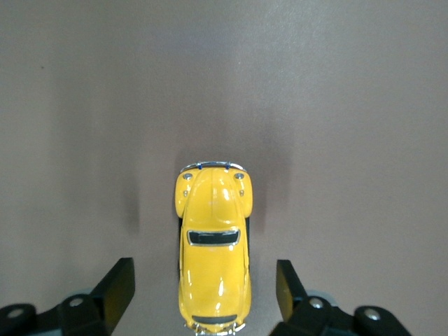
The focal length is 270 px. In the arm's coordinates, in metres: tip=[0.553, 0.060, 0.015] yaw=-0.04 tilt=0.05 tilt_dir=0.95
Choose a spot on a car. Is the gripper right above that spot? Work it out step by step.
Car: at (213, 238)
Where the gripper would land: (207, 267)
Gap right in the image: about 0.004 m
Gap up in the image: about 0.022 m
Image right, in the arm's axes = (cos(yaw), sin(yaw)) = (cos(-0.04), sin(-0.04)) = (0.999, -0.040)
Image up, in the arm's axes = (-sin(yaw), cos(yaw)) = (0.040, 0.999)
Move = gap right * image right + gap up * image up = 0.004 * (0.999, -0.040) + 0.022 * (0.040, 0.999) = (0.005, 0.022) m
Target = tip + move = (0.553, 0.060) + (0.005, 0.022) = (0.558, 0.082) m
Length of the move = sqrt(0.005^2 + 0.022^2) = 0.023 m
Lined up (within 0.02 m)? 0.023 >= 0.02, so no
